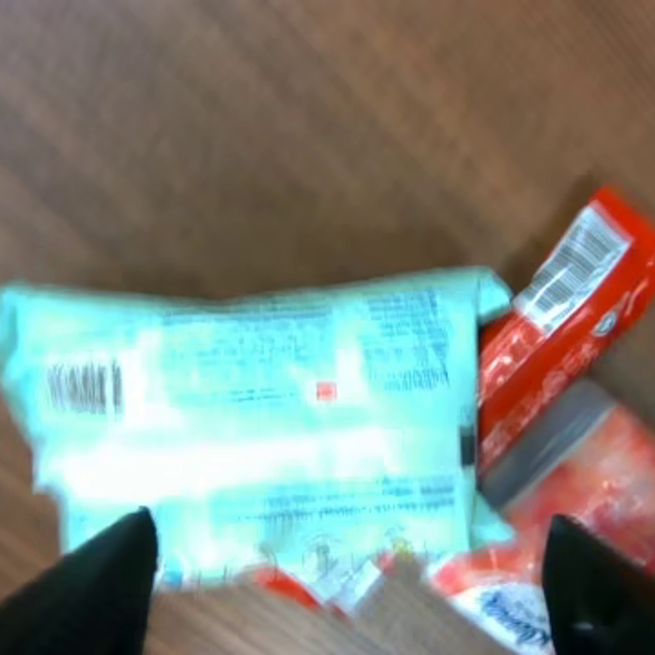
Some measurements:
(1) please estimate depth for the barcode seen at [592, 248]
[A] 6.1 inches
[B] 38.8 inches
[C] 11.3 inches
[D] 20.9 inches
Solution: A
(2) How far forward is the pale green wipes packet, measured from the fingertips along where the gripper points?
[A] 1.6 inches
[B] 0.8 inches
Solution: A
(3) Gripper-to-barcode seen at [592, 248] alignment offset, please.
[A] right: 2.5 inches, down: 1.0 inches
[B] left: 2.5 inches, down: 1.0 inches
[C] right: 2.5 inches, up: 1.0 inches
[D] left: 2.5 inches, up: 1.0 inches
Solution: C
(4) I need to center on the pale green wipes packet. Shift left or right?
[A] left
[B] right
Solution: A
